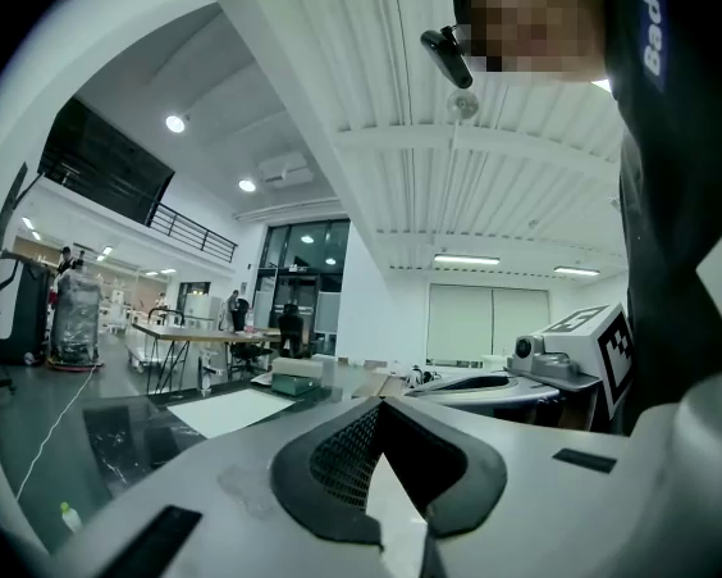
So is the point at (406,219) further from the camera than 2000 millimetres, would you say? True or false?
True.
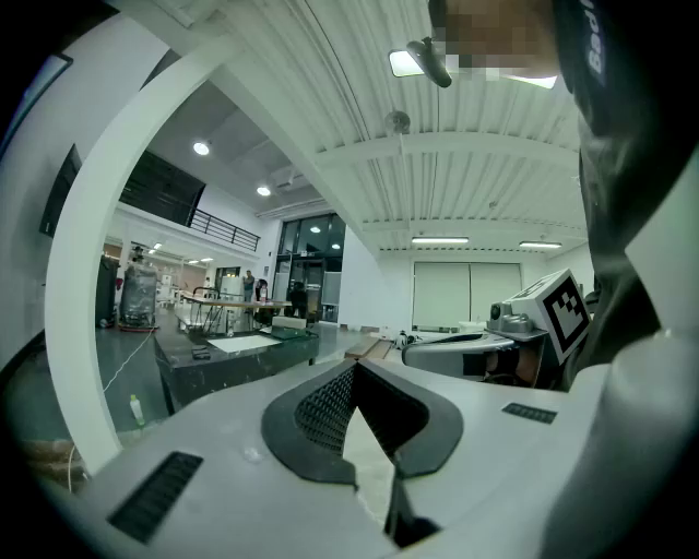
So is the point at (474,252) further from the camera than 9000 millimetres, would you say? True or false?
False.
